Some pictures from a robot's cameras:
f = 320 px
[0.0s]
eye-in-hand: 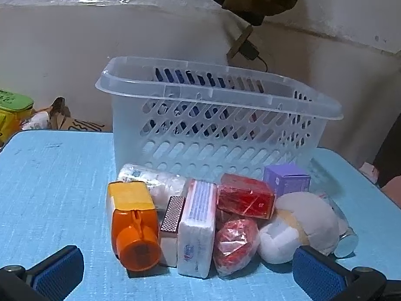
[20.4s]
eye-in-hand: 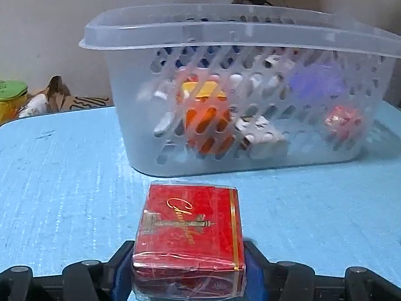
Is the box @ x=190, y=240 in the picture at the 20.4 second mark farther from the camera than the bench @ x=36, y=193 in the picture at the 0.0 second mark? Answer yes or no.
No.

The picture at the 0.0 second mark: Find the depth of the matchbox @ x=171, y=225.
10.1 inches.

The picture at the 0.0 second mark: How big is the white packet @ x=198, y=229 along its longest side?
3.3 inches.

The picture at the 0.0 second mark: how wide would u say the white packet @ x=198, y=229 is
1.1 inches.

